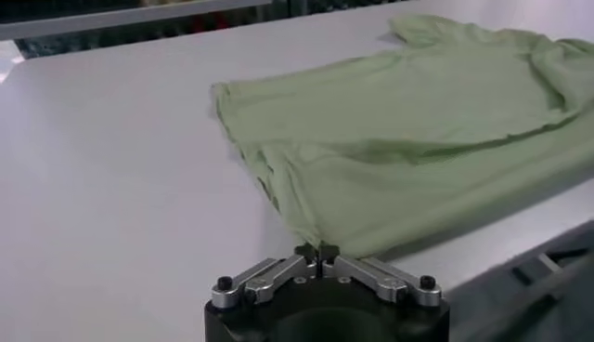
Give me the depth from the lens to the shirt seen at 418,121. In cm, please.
36.5 centimetres
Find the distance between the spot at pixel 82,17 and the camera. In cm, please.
89.8 centimetres
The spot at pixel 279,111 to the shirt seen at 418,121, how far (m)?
0.168 metres
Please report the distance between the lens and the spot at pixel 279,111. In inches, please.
15.1 inches
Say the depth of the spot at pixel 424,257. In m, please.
0.248 metres
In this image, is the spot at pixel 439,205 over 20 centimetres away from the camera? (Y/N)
Y
